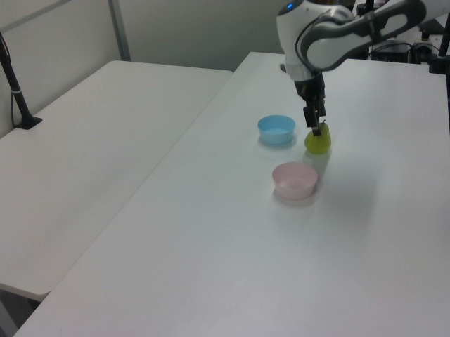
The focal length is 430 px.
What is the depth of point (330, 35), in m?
0.907
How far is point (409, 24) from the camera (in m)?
0.855
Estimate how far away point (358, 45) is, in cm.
90.3
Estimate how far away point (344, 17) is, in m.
0.970
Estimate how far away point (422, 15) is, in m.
0.843
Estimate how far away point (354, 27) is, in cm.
88.4
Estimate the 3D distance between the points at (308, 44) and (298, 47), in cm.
10.0
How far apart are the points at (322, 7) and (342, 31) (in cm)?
13.7
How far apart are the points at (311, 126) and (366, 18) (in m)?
0.331
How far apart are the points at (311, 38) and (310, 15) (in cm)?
10.2
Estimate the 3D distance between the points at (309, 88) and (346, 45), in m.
0.206
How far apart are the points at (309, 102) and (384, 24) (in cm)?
30.9
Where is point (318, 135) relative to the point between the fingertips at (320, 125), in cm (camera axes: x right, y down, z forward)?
-1.5, 3.1, -4.3
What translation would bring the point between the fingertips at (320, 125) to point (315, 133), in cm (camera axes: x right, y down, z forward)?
-2.3, 2.7, -4.5
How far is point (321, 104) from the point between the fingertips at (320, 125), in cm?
6.1
